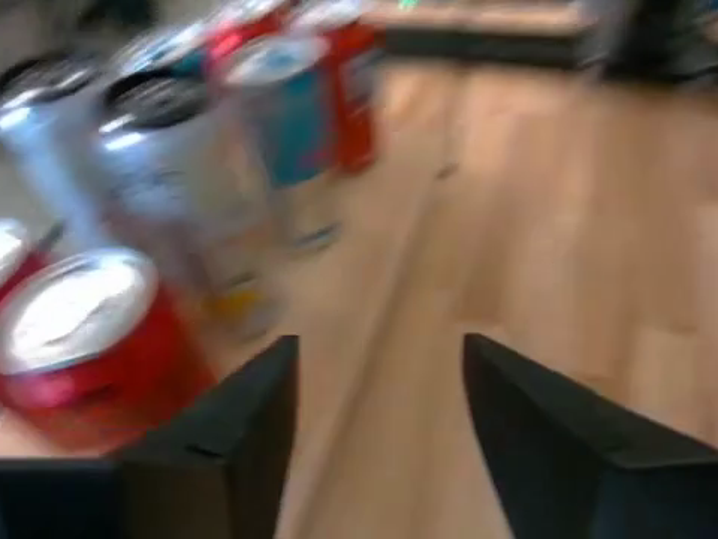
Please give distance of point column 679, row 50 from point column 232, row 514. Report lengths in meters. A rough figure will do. About 0.63 metres, straight-line.
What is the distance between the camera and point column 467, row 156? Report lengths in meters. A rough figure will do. Roughly 0.48 metres from the viewpoint.
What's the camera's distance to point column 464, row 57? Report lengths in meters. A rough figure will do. About 0.61 metres.
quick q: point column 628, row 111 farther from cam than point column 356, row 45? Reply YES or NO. YES.
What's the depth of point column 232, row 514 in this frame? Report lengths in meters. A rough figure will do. About 0.06 metres.
